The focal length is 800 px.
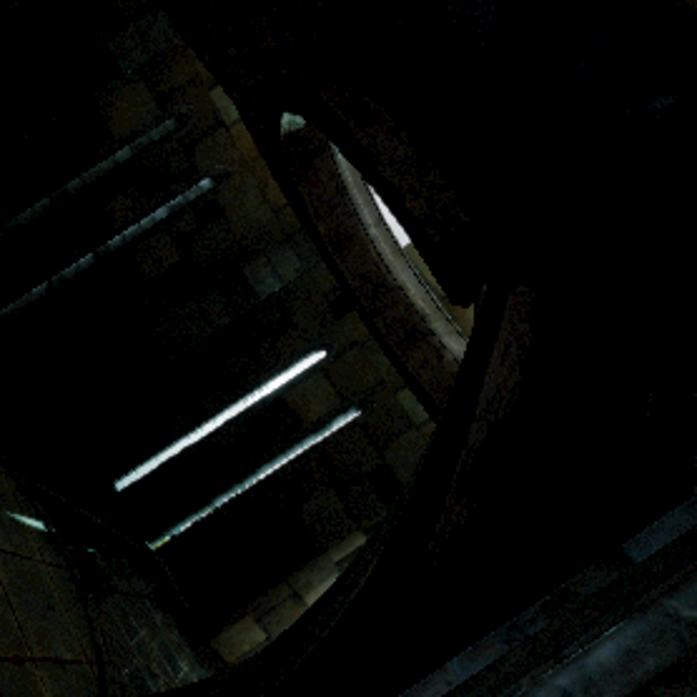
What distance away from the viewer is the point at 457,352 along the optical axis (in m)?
7.84

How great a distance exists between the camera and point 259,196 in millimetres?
10408

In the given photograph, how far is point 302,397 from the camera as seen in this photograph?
10.7m

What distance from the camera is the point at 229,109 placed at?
9777 millimetres

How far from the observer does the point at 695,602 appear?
1.81 metres

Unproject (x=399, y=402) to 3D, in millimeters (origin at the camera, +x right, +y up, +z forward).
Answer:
(612, -718, 10667)

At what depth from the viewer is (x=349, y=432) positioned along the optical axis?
1060 centimetres

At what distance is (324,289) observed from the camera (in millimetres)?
10857

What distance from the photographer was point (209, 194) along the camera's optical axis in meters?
10.1

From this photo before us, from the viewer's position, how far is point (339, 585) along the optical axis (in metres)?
5.28

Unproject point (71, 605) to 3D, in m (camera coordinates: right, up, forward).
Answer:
(-2.59, -2.38, 7.19)
